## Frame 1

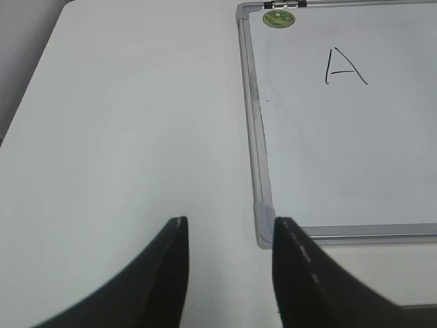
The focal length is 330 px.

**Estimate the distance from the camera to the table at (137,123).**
46.4 centimeters

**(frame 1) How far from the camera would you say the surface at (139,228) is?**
37.2 centimeters

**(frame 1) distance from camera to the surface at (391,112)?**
45.5 centimeters

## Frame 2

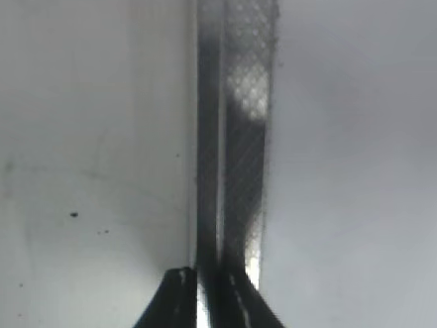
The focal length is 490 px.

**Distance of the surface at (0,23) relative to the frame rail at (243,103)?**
5.4 centimeters

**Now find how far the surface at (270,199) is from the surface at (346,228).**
2.2 centimeters

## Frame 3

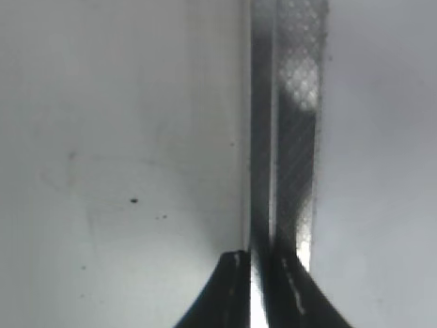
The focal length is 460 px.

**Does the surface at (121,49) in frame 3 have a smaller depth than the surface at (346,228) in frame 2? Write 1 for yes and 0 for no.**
1

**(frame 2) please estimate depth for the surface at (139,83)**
11.0 centimeters

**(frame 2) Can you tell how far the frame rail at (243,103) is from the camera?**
11.3 centimeters

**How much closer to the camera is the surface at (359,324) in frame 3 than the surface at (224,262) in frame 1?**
21.4 centimeters

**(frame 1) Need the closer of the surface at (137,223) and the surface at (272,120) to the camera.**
the surface at (137,223)

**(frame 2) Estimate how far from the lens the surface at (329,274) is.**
13.1 centimeters

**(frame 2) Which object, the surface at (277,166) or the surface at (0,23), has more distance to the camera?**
the surface at (277,166)

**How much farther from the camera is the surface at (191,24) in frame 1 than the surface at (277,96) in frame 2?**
48.2 centimeters

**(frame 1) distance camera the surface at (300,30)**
56.9 centimeters

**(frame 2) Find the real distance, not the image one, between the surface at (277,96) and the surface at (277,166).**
1.7 centimeters

